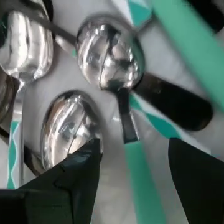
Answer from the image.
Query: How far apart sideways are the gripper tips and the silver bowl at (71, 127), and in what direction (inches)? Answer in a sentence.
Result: The lateral move that lines the hand up with the silver bowl at (71, 127) is 1.4 inches to the left.
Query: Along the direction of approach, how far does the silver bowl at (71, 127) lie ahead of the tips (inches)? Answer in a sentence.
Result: Along the tool axis, the silver bowl at (71, 127) sits beyond the tool tip by 0.5 inches.
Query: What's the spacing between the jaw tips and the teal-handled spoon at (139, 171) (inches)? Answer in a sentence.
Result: The separation between the fingertips and the teal-handled spoon at (139, 171) measures 0.5 inches.
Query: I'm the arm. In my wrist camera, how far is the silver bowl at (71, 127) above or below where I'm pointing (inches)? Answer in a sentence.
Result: In end-effector coordinates, the vertical delta from the gripper's pointing axis to the silver bowl at (71, 127) is 0.3 inches up.
